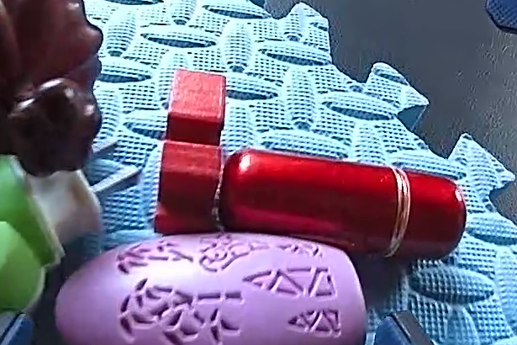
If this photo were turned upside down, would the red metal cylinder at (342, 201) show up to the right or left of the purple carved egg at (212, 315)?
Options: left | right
left
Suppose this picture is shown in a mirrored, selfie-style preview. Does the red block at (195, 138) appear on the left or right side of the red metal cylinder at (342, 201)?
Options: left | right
right
